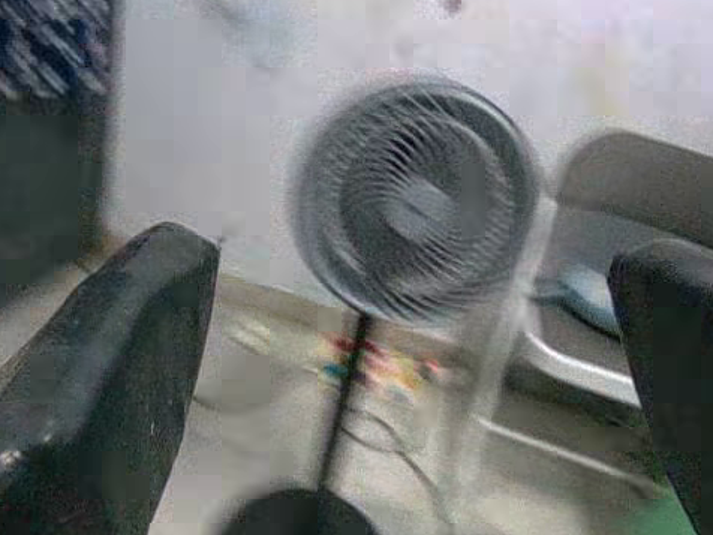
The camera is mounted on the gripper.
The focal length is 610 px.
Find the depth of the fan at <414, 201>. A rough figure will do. about 62 cm
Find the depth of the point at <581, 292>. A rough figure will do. about 107 cm
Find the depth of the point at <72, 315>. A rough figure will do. about 7 cm
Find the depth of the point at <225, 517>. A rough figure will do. about 102 cm
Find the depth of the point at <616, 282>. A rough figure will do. about 10 cm
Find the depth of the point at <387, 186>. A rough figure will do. about 62 cm
